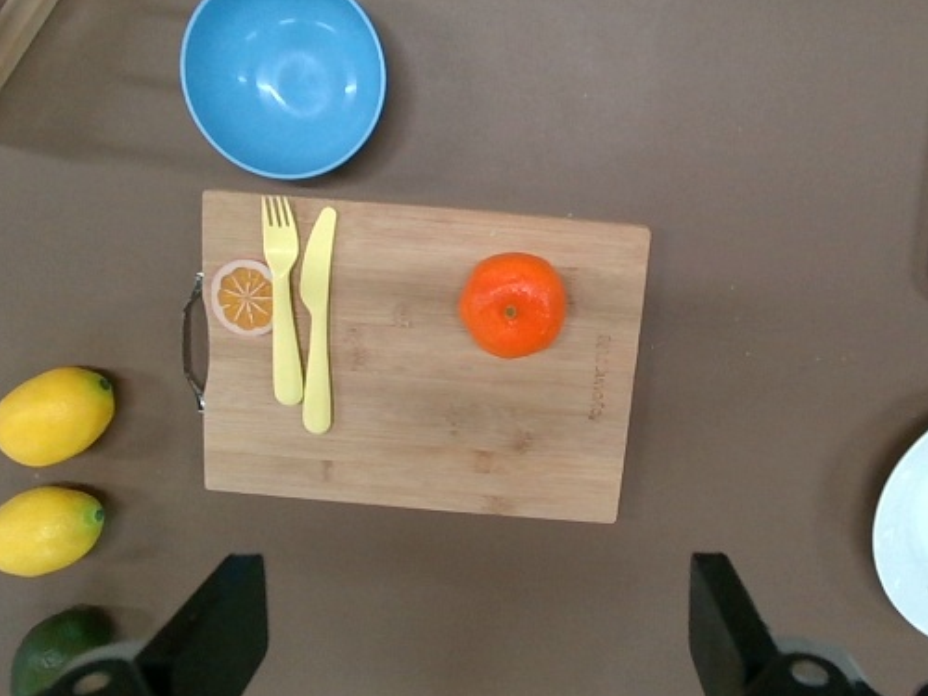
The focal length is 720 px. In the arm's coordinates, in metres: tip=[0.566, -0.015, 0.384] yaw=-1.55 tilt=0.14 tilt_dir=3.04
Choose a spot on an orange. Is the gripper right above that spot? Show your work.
Orange: at (513, 294)
Where the gripper would land: (518, 280)
Error right in the picture ≈ -0.003 m
Error up in the picture ≈ -0.009 m
Picture right, in the arm's axes = (cos(yaw), sin(yaw)) = (cos(-1.55), sin(-1.55)) = (0.021, -1.000)
Picture up, in the arm's axes = (-sin(yaw), cos(yaw)) = (1.000, 0.021)
Move = error right × picture right + error up × picture up = -0.003 × (0.021, -1.000) + (-0.009) × (1.000, 0.021) = (-0.009, 0.003) m
New position = tip + move = (0.566, -0.015) + (-0.009, 0.003) = (0.557, -0.012) m
Distance to move = √((-0.009)² + 0.003²) = 0.009 m
Lined up (within 0.02 m)? 0.009 < 0.02, so yes
